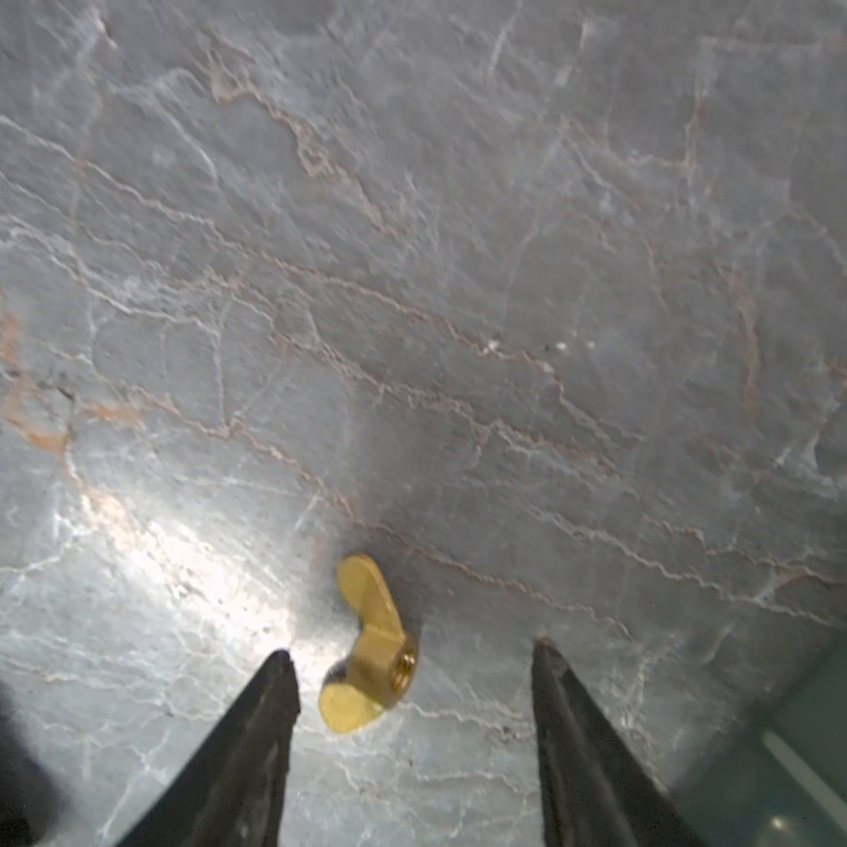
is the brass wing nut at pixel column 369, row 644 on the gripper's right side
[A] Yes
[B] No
B
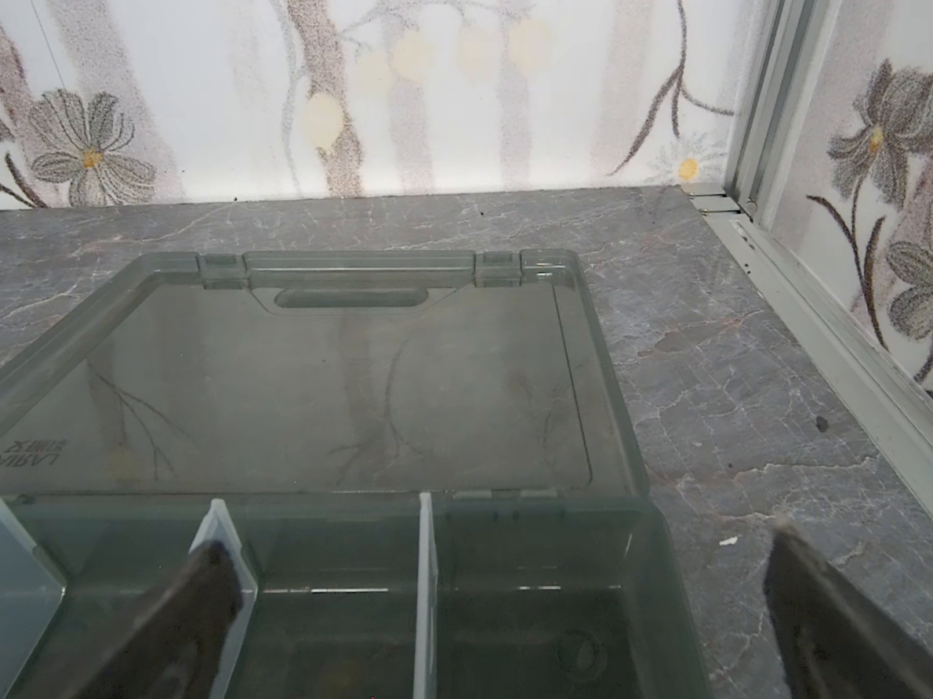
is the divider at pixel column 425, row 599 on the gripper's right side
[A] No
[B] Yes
A
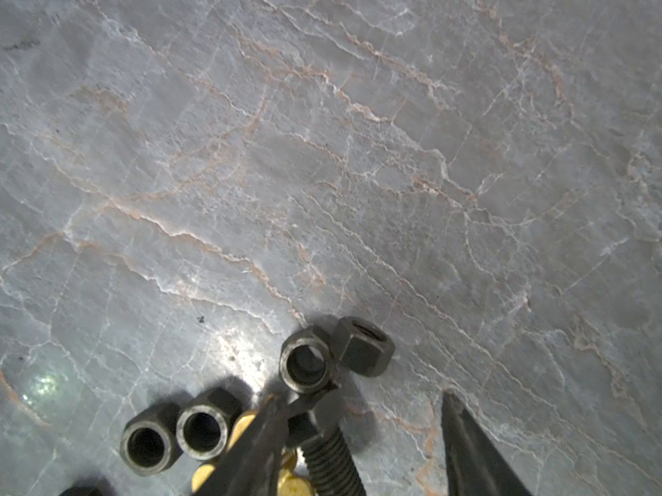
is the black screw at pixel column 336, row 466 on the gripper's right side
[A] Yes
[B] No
B
